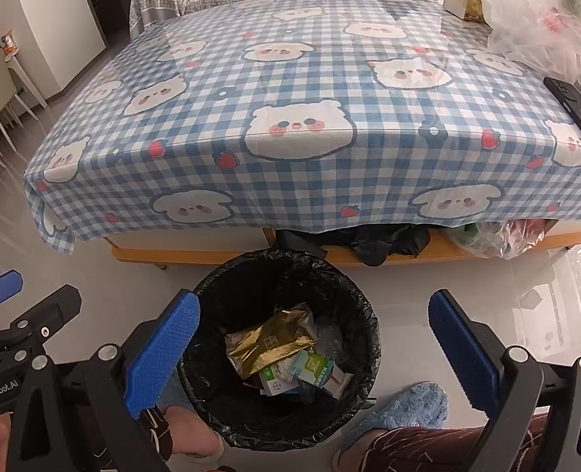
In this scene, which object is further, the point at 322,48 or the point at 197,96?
the point at 322,48

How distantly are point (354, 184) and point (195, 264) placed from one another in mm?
379

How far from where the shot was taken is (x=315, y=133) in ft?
0.792

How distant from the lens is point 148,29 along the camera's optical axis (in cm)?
57.9

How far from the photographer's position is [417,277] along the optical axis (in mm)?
619

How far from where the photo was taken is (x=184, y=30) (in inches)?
19.19

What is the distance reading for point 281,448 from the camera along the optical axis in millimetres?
277

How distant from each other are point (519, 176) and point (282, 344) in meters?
0.440

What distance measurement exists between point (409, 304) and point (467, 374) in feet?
1.873

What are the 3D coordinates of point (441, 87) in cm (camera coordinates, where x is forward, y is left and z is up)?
(25.7, -16.9, 16.7)

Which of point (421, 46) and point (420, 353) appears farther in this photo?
point (420, 353)

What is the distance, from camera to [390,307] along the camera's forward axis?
0.594 m

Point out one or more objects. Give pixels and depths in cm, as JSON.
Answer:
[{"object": "blue checked bear cloth", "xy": [301, 107], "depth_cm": 26.1}, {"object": "black liner", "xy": [216, 283], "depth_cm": 41.4}, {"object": "gold foil wrapper", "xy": [270, 341], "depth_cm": 46.3}, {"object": "tissue box", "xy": [462, 1], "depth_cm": 35.4}]

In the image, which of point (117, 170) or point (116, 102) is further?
point (116, 102)

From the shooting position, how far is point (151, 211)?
36.3 cm

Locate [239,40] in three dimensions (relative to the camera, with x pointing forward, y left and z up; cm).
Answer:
(38.6, 9.2, 32.0)

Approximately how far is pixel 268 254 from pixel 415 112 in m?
0.270

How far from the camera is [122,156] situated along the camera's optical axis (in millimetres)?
274
